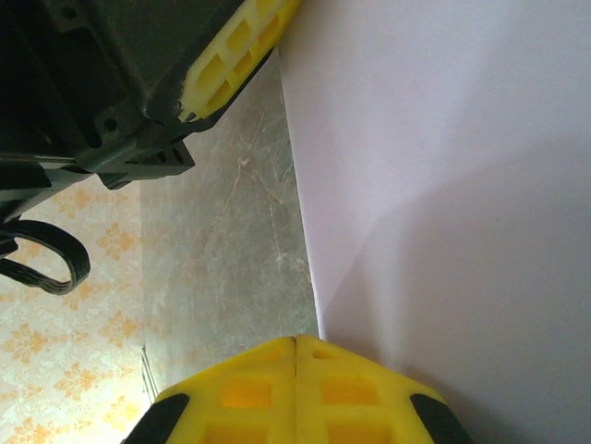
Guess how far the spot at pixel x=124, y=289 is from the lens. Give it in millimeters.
575 millimeters
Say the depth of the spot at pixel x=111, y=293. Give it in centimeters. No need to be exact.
57 centimeters
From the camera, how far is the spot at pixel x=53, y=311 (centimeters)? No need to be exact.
53 centimeters
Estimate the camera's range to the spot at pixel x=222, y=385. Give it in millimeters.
69 millimeters
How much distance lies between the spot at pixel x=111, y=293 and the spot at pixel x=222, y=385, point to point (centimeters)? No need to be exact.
58 centimeters
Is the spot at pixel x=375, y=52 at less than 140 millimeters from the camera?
yes
